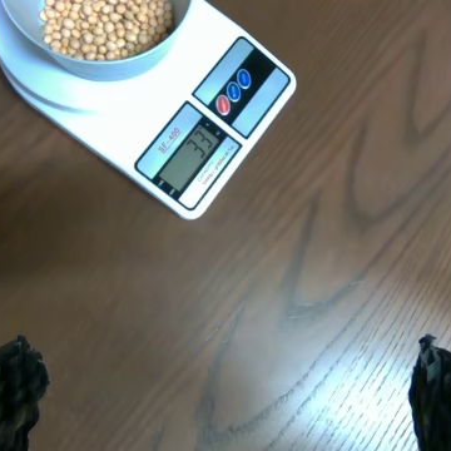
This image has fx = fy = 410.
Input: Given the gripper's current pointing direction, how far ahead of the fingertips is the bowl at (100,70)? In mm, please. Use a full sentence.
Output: Projected onto the approach axis, the distance from the fingertips to the bowl at (100,70) comes to 205 mm.
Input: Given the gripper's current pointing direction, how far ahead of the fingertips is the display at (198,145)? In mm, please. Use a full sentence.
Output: Projected onto the approach axis, the distance from the fingertips to the display at (198,145) comes to 237 mm.
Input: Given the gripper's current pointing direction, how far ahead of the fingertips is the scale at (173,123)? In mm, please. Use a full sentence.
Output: Projected onto the approach axis, the distance from the fingertips to the scale at (173,123) comes to 241 mm.
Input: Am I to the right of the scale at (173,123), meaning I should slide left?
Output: Yes.
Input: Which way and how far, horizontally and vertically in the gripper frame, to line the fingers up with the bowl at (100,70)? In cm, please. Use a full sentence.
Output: Aligning the claw with the bowl at (100,70) in the gripper frame takes 8.3 cm left and 4.7 cm up.
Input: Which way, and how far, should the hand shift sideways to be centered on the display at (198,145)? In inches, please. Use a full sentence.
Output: The off-center distance of the display at (198,145) from the gripper centerline is 1.0 in left.
